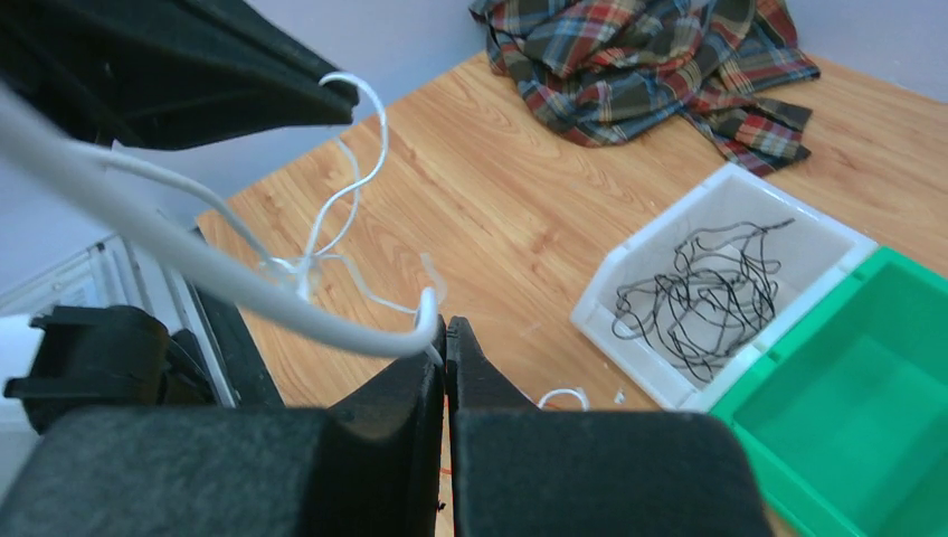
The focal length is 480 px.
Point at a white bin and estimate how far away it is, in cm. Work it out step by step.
Location: (821, 248)
Edge pixels: (622, 367), (795, 199)
Apparent size = sqrt((795 - 622)**2 + (367 - 199)**2) = 241 px
Actual size ~ 18.4 cm
Depth = focal length * actual size / apparent size = 480 * 18.4 / 241 = 36.6 cm
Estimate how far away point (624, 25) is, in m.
0.57
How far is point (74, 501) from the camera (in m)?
0.03
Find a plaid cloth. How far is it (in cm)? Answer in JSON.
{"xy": [617, 64], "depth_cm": 55.7}
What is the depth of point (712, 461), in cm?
3.2
